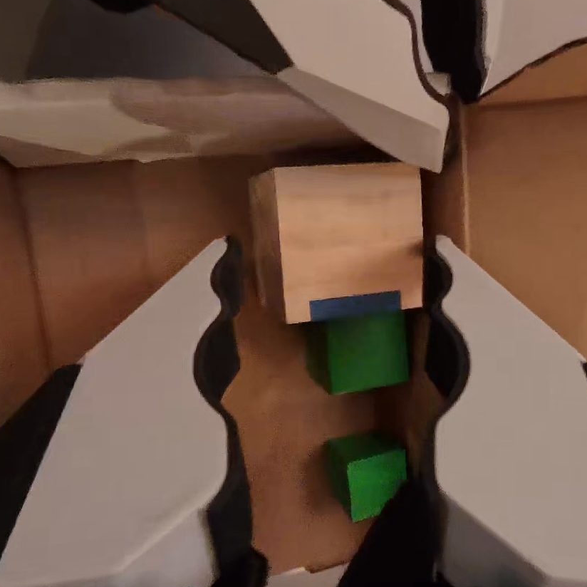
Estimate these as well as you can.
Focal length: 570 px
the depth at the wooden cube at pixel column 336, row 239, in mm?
142
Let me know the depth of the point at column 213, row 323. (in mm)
102
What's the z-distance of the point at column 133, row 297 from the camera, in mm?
173
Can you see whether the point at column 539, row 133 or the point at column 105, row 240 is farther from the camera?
point at column 105, row 240
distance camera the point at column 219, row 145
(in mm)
161
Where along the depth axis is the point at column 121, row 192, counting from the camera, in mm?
168
